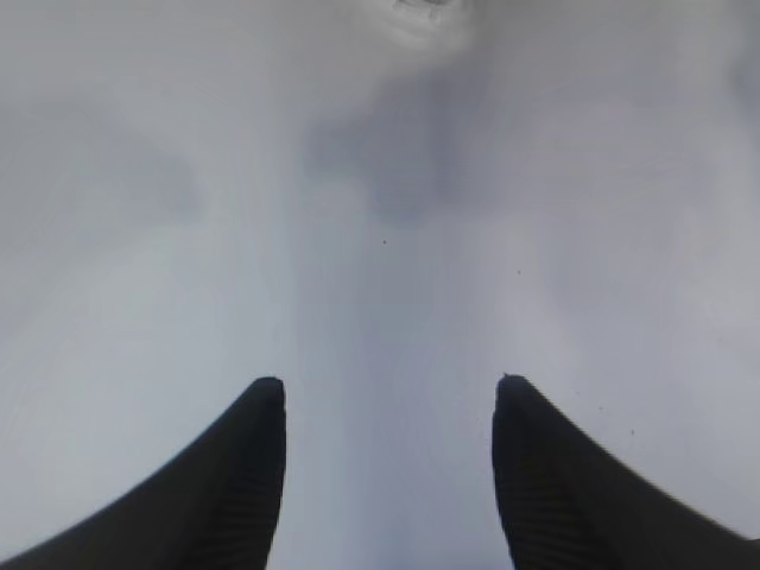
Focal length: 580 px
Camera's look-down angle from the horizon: 77 deg
